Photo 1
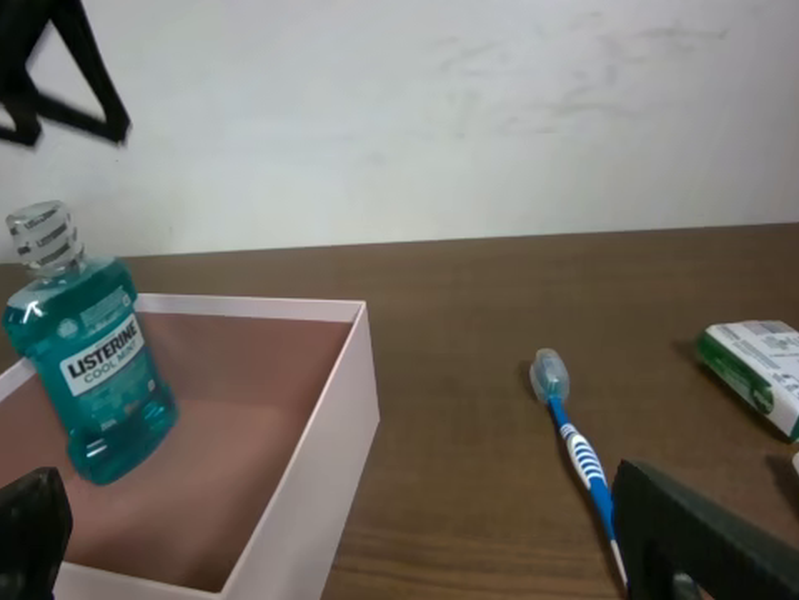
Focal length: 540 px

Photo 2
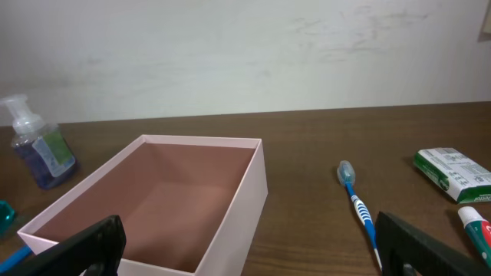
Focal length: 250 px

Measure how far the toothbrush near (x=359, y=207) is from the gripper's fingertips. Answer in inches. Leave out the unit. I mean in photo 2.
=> 10.2
